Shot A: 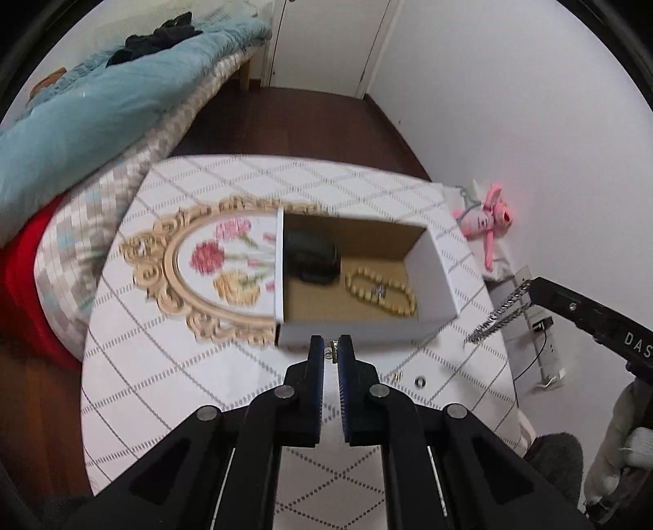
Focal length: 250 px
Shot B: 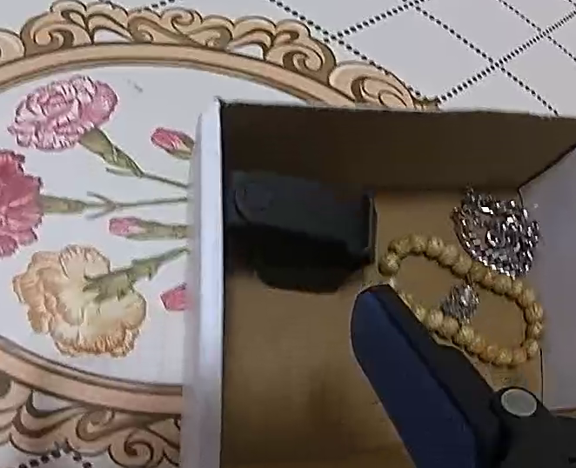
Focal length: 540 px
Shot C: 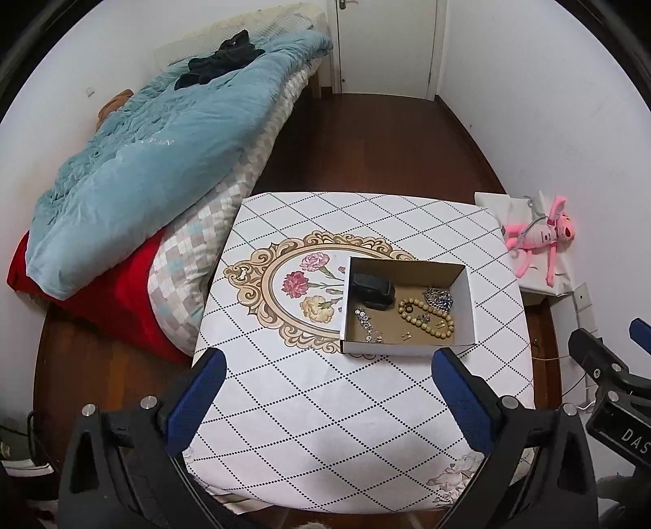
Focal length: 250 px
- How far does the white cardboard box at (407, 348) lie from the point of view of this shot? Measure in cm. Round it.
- 30 centimetres
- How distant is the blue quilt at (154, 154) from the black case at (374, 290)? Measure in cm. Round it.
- 49 centimetres
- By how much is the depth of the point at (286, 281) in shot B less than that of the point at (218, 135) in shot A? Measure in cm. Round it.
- 91 centimetres
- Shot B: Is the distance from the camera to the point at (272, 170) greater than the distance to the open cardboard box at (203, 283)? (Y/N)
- Y
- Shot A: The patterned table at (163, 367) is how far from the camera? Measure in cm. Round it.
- 20 centimetres
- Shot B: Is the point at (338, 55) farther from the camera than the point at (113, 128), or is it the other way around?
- the point at (338, 55)
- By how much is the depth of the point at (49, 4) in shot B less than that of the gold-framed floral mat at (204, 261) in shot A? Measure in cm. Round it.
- 4 centimetres
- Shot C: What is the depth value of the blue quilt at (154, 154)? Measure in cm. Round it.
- 37 centimetres
